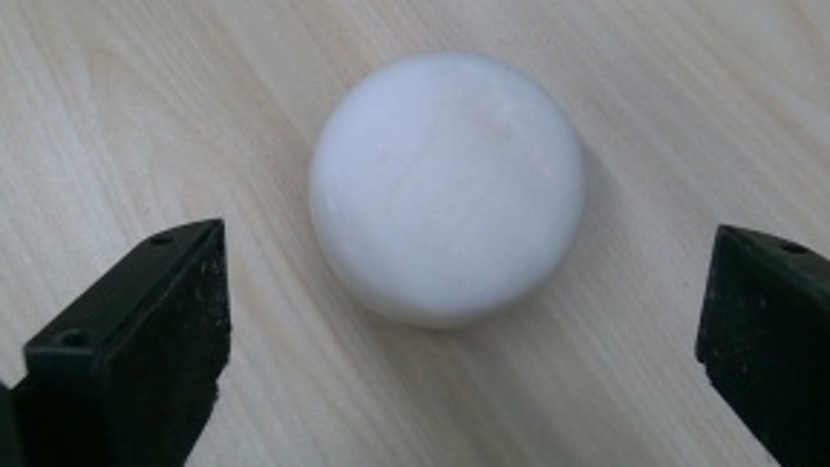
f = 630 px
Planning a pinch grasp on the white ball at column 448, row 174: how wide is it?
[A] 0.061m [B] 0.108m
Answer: A
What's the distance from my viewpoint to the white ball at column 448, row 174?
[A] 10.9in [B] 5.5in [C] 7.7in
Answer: B
